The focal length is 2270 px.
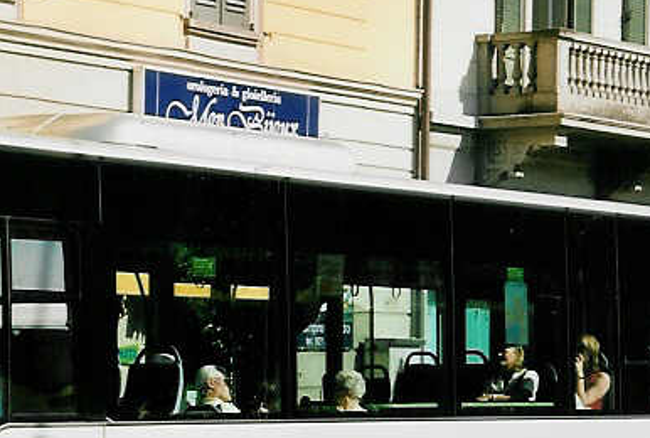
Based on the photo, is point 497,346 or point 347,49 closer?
point 497,346

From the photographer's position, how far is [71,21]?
2119cm

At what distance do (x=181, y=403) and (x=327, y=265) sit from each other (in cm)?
154

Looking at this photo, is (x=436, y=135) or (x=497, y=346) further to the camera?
(x=436, y=135)

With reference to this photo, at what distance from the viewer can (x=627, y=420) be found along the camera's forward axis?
16.3 m

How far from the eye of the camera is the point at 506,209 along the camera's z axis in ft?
49.8

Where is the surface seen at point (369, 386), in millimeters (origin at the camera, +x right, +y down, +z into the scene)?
(270, 1014, 13730)

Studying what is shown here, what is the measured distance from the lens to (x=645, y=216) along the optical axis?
16626mm

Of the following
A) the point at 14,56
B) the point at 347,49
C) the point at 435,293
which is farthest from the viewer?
the point at 347,49

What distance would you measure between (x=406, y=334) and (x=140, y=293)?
252 cm

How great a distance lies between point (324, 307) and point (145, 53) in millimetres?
9275

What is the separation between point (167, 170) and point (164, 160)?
2.3 inches

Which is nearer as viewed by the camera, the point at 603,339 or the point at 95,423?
the point at 95,423

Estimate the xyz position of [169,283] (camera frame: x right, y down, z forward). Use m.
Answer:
(-0.85, 0.35, 12.29)

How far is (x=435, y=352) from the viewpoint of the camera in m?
14.3

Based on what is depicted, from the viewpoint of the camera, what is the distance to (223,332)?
12.6m

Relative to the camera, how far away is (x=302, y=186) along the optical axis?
1335 centimetres

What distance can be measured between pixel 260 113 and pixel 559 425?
347 inches

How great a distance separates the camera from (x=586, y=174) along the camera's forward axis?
2851 centimetres

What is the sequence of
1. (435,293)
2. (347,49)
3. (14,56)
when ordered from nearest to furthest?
(435,293) < (14,56) < (347,49)

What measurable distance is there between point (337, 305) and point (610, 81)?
1458 centimetres

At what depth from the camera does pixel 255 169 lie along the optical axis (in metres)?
13.0

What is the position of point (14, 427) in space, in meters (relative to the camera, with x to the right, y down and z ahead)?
(-1.53, 1.02, 11.08)
